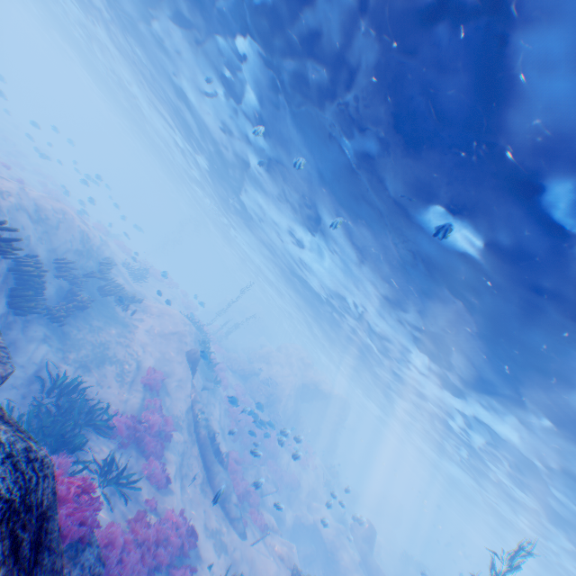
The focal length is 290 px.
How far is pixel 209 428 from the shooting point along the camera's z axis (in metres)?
15.7

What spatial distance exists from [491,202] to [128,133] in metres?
66.1

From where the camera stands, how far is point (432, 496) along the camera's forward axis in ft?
245

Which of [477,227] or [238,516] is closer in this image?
[477,227]

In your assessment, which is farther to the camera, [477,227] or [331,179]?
[331,179]

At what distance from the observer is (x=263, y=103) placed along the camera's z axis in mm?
11984

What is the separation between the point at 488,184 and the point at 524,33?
2.87m

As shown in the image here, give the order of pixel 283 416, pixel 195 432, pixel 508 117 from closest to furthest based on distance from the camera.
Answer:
pixel 508 117 < pixel 195 432 < pixel 283 416

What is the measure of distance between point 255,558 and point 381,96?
58.3ft

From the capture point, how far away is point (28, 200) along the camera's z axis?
37.9 feet

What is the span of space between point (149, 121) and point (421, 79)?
3473 centimetres

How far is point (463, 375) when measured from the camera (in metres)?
14.5

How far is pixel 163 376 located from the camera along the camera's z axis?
49.1 feet

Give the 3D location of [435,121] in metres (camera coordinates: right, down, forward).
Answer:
(3.48, -3.93, 6.81)

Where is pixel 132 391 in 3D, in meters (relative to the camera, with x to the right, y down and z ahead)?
(-7.14, 4.74, 13.25)

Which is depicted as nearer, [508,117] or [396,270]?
[508,117]

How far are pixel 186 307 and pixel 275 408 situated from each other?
15875mm

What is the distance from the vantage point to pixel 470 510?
139 ft

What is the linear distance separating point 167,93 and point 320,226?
1562 cm

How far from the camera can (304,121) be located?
418 inches

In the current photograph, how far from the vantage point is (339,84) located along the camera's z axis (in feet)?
27.0

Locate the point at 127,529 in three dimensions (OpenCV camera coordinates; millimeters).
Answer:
(-4493, 6758, 8055)

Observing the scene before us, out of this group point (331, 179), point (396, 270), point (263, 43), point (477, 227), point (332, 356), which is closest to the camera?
point (477, 227)
